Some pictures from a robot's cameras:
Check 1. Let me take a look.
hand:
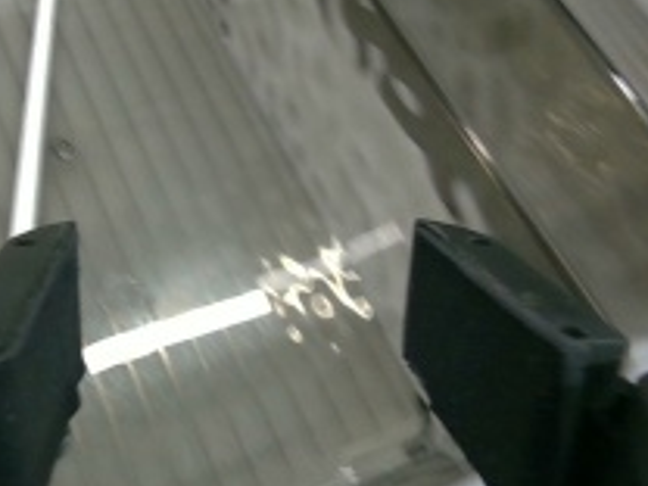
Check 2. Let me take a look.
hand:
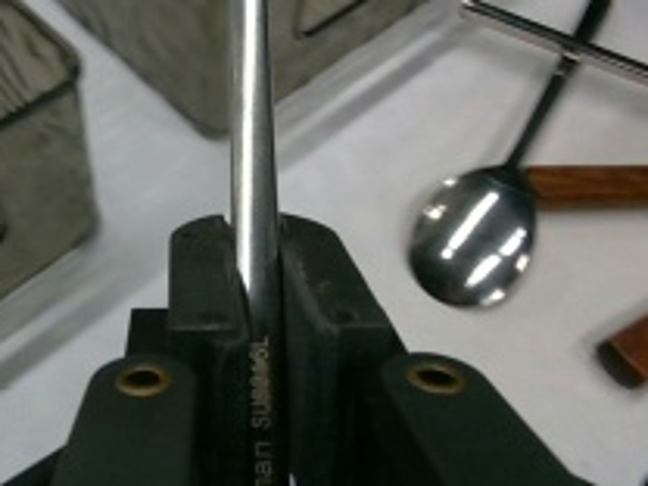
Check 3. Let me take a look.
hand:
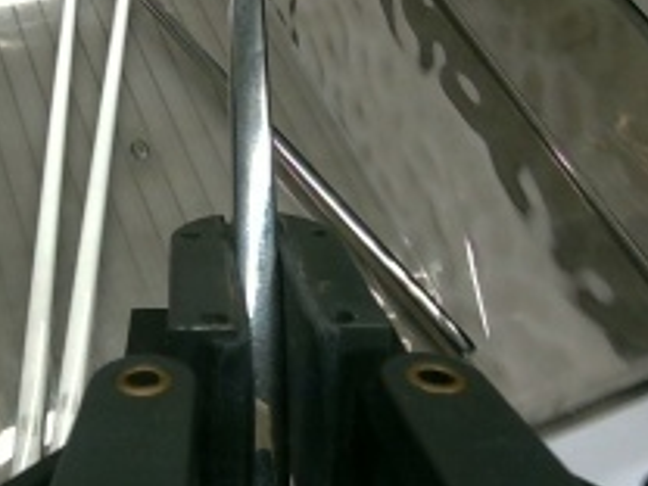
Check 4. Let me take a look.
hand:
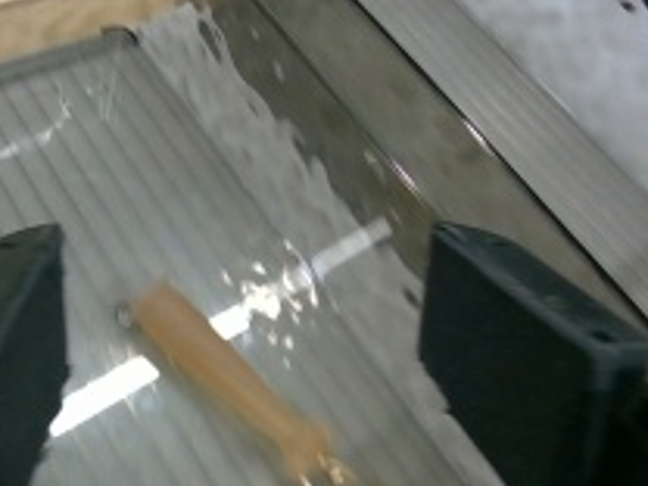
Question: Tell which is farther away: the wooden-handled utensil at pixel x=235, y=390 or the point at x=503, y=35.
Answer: point at x=503, y=35

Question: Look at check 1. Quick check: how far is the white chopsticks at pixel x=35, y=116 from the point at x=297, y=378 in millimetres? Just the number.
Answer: 119

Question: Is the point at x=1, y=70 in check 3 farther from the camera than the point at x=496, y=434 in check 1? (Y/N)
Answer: Y.

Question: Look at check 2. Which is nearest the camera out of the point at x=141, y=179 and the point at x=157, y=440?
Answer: point at x=157, y=440

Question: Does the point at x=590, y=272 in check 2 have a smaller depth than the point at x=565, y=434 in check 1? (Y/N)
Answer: N.

